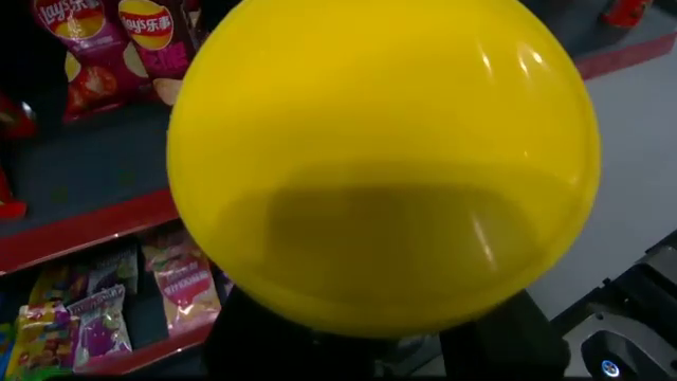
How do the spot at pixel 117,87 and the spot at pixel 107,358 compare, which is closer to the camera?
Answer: The spot at pixel 117,87
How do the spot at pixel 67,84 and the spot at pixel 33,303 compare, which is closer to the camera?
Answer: The spot at pixel 67,84
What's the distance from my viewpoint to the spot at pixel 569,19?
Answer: 0.644 meters
